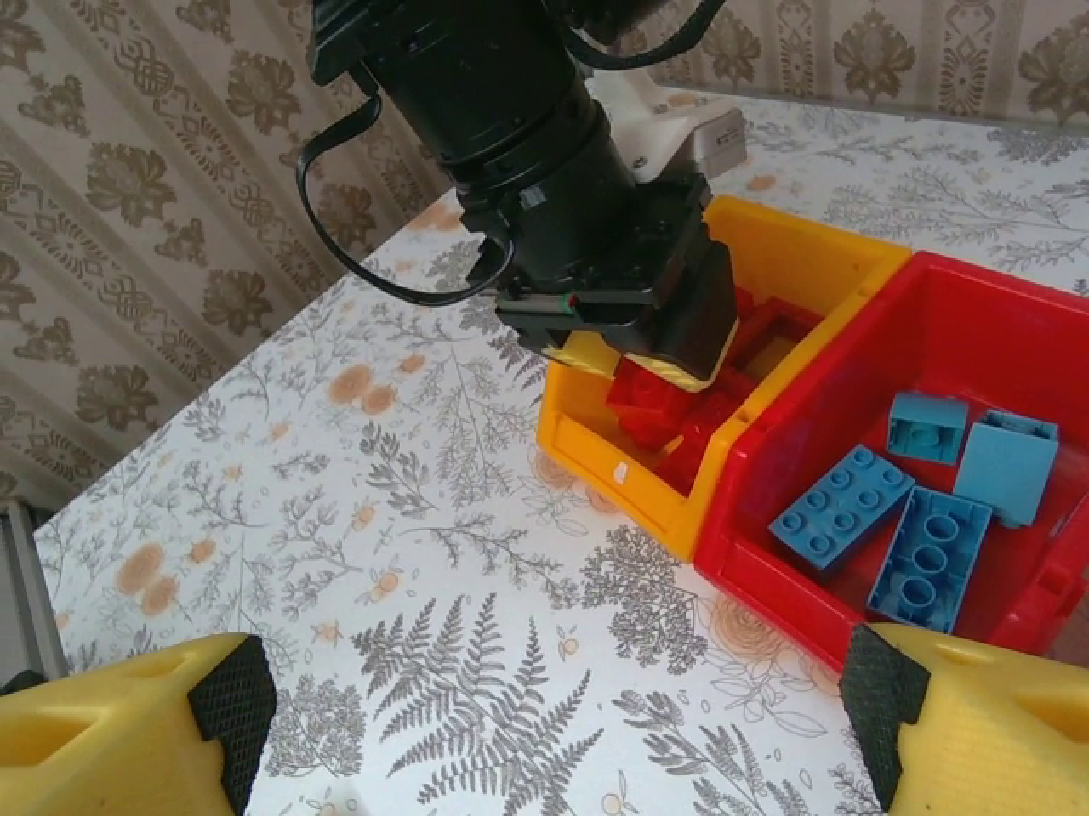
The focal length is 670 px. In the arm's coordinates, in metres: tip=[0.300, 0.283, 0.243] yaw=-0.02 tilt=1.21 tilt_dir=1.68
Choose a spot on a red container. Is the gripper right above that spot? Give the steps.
Red container: pixel (970, 332)
Where the gripper would land: below the picture
Offset right in the picture ≈ 0.152 m
Offset up in the picture ≈ 0.199 m
Picture right, in the arm's axes = (cos(yaw), sin(yaw)) = (cos(-0.02), sin(-0.02)) = (1.000, -0.020)
Picture up, in the arm's axes = (-sin(yaw), cos(yaw)) = (0.020, 1.000)
Move = offset right × picture right + offset up × picture up = 0.152 × (1.000, -0.020) + 0.199 × (0.020, 1.000) = (0.156, 0.196) m
Target = tip + move = (0.300, 0.283) + (0.156, 0.196) = (0.456, 0.479) m
Distance to move = √(0.156² + 0.196²) = 0.251 m
Lined up (within 0.02 m)? 0.251 ≥ 0.02, so no
